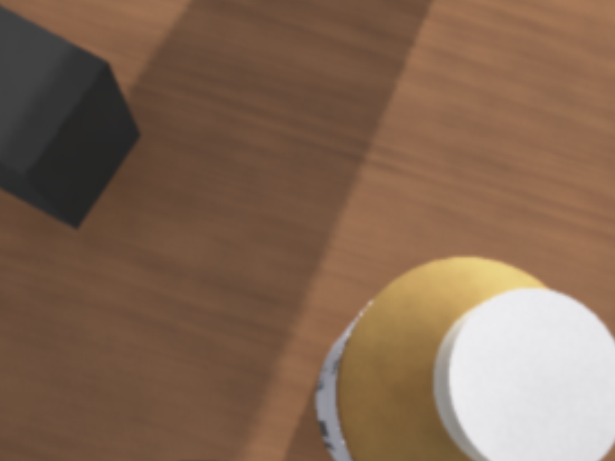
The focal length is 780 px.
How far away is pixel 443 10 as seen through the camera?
0.989 ft

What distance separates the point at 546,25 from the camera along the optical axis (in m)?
0.302

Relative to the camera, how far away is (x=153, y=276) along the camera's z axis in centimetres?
27.3

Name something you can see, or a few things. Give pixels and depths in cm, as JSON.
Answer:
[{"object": "block", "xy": [14, 106], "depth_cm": 21.8}, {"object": "bottle", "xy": [490, 390], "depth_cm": 12.8}]

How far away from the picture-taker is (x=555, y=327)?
0.429ft
